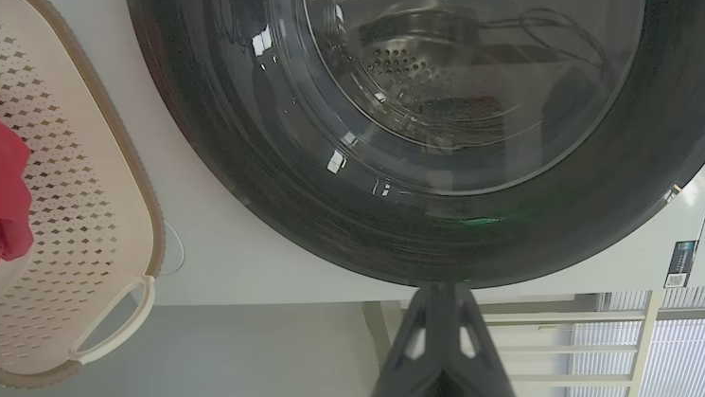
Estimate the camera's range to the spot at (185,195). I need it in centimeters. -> 52.6 cm
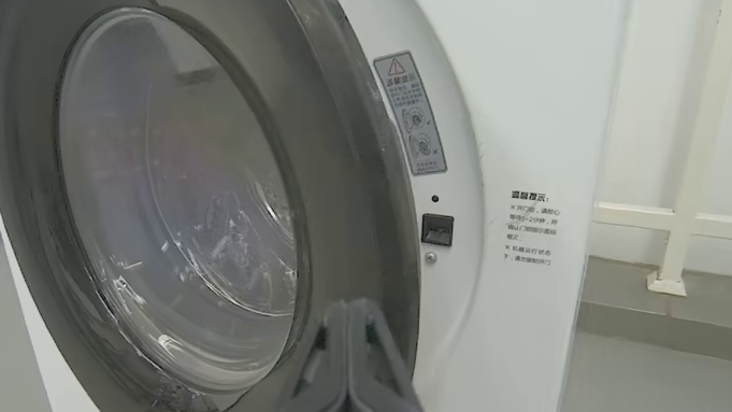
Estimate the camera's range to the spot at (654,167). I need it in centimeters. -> 104.8 cm
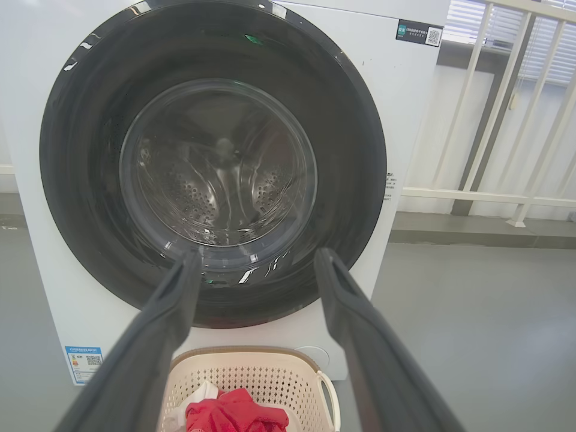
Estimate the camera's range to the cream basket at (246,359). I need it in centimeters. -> 55.7 cm
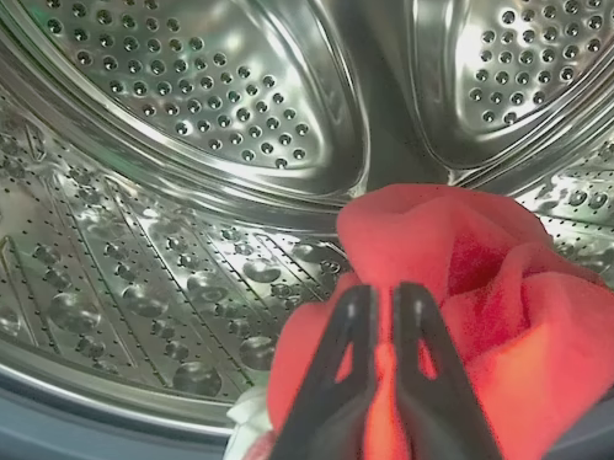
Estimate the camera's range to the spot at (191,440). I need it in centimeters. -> 21.1 cm
